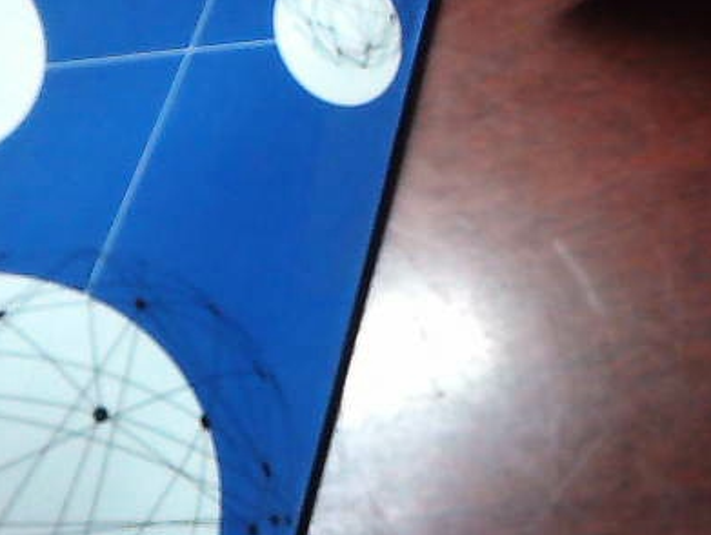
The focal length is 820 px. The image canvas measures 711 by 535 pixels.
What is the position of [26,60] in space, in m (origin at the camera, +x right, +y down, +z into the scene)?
(-0.044, -0.028, 0.109)

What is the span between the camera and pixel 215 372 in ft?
0.362

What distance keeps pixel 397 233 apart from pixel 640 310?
3.4 cm

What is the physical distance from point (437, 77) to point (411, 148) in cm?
1.2

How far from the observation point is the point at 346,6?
0.415 ft

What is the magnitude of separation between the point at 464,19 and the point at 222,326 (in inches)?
2.35

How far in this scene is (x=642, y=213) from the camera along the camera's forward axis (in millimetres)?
112

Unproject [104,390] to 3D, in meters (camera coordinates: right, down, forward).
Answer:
(-0.033, 0.016, 0.105)

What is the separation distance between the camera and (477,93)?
0.405ft

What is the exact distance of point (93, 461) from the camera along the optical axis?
104 mm

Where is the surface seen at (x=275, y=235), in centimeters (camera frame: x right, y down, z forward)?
(-1.1, -0.5, 11.7)

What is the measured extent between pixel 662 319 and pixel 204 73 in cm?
7.0

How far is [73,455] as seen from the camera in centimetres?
10.3

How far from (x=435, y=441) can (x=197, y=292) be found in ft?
0.124

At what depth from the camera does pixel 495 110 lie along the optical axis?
0.400 feet

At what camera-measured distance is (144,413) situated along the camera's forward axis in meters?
0.107

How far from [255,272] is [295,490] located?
0.099 ft

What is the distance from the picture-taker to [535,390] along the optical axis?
11.0 centimetres
